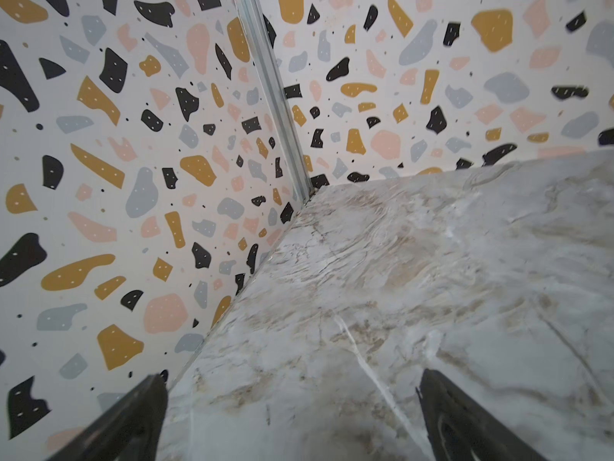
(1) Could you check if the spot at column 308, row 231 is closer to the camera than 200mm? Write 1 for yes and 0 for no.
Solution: 0
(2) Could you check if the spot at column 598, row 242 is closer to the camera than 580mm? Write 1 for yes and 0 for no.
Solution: 1
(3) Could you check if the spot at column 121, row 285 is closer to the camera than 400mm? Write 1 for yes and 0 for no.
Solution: 1
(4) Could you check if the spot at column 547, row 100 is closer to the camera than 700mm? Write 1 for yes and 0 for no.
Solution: 1
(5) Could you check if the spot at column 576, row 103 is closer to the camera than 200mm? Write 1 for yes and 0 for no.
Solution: 0
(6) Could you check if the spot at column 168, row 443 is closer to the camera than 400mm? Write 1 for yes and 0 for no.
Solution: 1
